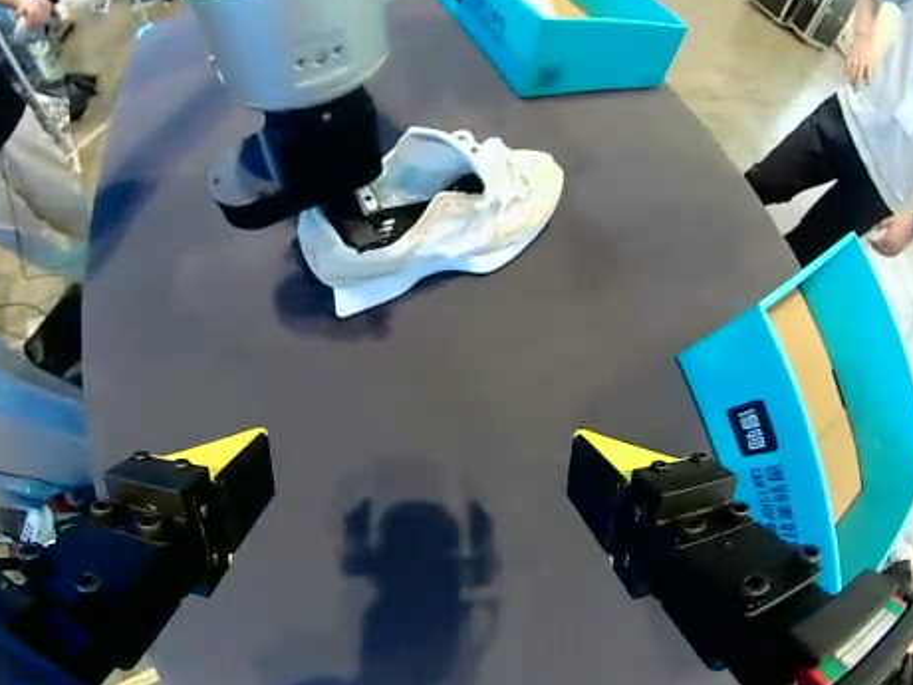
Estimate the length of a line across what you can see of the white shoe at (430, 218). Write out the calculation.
Physical span ~ 22.8 cm
Edge pixels: (334, 295), (517, 149)
Span in the image = sqrt((517 - 334)**2 + (295 - 149)**2) = 234 px
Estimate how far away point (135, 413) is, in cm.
34.6
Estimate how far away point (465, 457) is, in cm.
35.0
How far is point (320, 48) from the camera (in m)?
0.16
